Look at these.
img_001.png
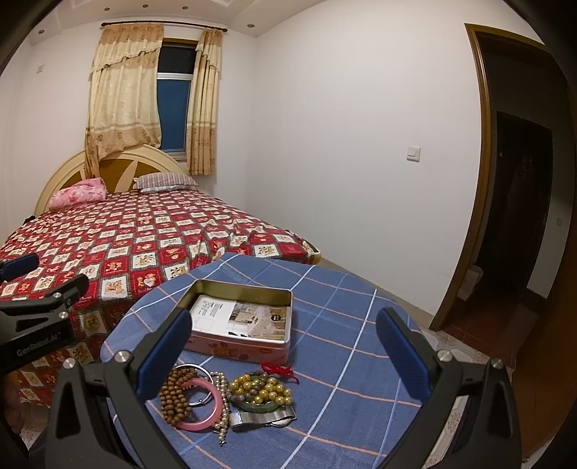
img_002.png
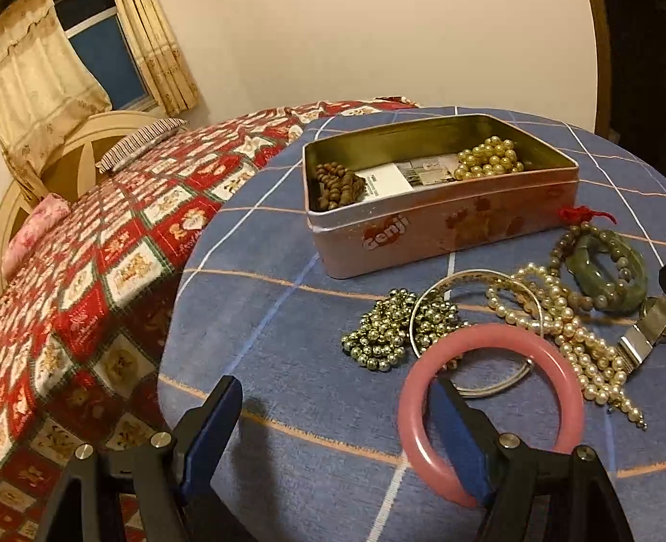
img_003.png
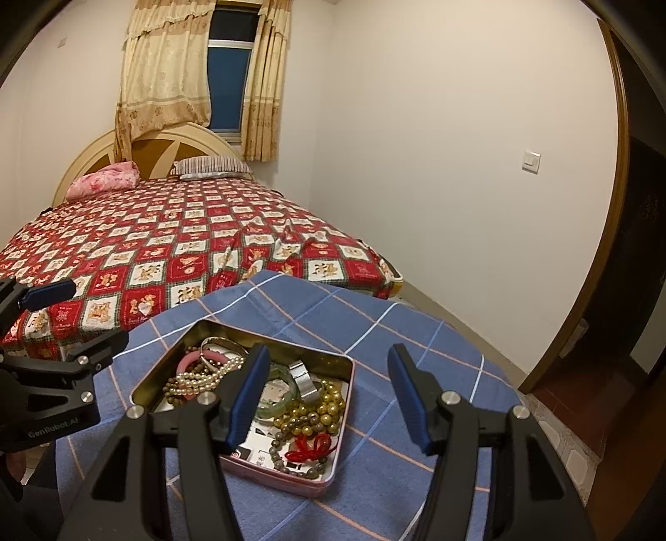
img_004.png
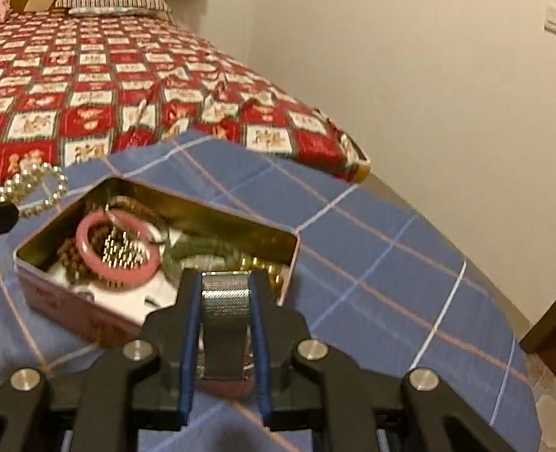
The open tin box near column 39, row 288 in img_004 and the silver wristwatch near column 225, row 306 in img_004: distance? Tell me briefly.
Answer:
19.6 centimeters
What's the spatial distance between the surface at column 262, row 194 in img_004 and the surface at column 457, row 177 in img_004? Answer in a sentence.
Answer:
That's roughly 117.4 centimeters.
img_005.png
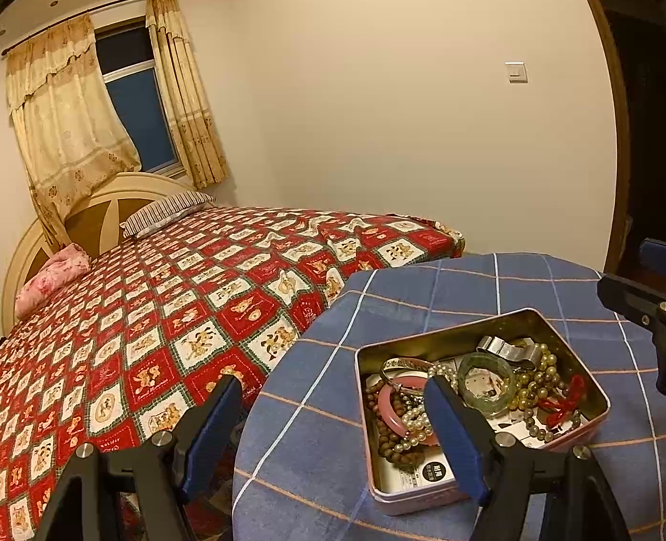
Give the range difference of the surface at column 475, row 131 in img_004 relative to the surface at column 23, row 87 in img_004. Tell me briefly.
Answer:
About 65.2 centimeters.
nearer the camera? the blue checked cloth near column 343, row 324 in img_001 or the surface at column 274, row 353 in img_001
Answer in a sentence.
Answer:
The surface at column 274, row 353 in img_001 is closest.
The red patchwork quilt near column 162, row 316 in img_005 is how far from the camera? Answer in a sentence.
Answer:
I'd estimate 50.7 centimeters.
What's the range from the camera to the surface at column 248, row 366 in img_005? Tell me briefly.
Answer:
Somewhere near 35.4 centimeters.
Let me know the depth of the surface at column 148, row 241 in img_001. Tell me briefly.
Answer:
Close to 68.4 centimeters.
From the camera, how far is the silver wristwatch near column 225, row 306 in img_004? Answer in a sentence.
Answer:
The camera is 11.0 centimeters from the silver wristwatch near column 225, row 306 in img_004.
